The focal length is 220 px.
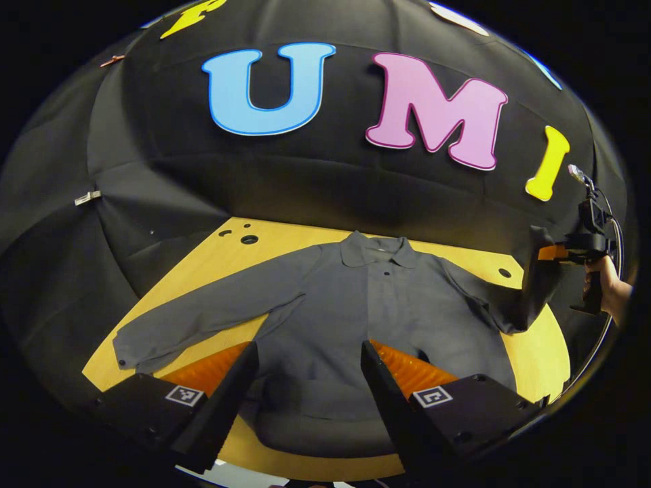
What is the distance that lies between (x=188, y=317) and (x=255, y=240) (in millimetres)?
357

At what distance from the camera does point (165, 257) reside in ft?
2.228

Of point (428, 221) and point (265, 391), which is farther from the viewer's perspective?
point (428, 221)

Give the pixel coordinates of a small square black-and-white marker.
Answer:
(183, 395)

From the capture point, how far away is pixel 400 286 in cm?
51.0

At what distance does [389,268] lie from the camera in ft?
1.894

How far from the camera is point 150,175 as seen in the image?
530mm

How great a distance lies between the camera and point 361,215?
661mm

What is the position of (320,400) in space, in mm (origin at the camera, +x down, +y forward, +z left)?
(253, 232, 2)

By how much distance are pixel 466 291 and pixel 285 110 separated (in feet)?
2.281

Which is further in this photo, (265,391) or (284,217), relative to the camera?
(284,217)

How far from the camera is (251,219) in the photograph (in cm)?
77.3

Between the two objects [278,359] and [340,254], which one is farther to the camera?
[340,254]

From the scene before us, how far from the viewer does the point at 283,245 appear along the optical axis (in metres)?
0.633

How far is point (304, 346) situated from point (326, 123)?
547 millimetres

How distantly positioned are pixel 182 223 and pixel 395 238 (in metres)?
0.770

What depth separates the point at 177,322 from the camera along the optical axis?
0.316m

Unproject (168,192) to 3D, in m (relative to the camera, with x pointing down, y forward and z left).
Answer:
(-0.209, 0.593, 0.543)

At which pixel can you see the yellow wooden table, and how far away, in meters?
(203, 264), 0.519 meters
